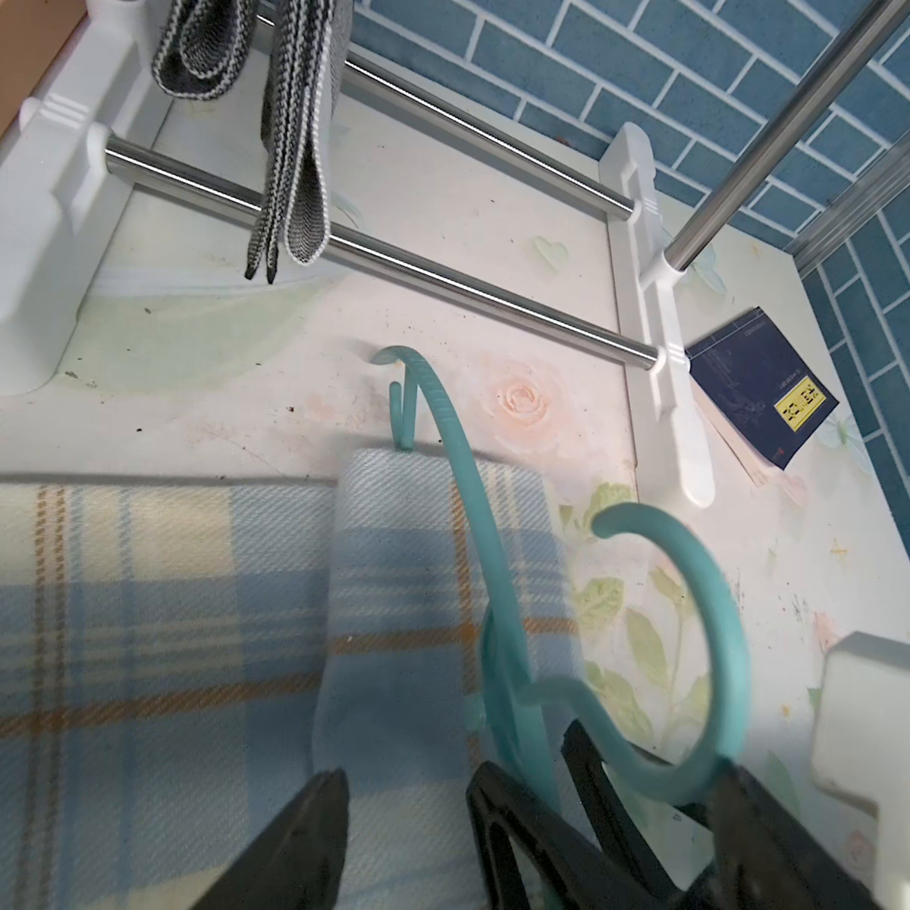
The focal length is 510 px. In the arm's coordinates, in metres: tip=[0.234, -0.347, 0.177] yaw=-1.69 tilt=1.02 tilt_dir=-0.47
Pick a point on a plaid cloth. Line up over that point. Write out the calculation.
Plaid cloth: at (98, 671)
Going straight down, the gripper lands at: (353, 768)
Offset right in the image ~ -0.095 m
Offset up in the image ~ 0.031 m
Image right, in the arm's axes = (cos(yaw), sin(yaw)) = (cos(-1.69), sin(-1.69)) = (-0.119, -0.993)
Image up, in the arm's axes = (-sin(yaw), cos(yaw)) = (0.993, -0.119)
Move = offset right * image right + offset up * image up = -0.095 * (-0.119, -0.993) + 0.031 * (0.993, -0.119) = (0.042, 0.091) m
New position = tip + move = (0.234, -0.347) + (0.042, 0.091) = (0.276, -0.256) m
Length of the move = sqrt(0.042**2 + 0.091**2) = 0.100 m
Already lined up (within 0.02 m)? 0.100 >= 0.02, so no
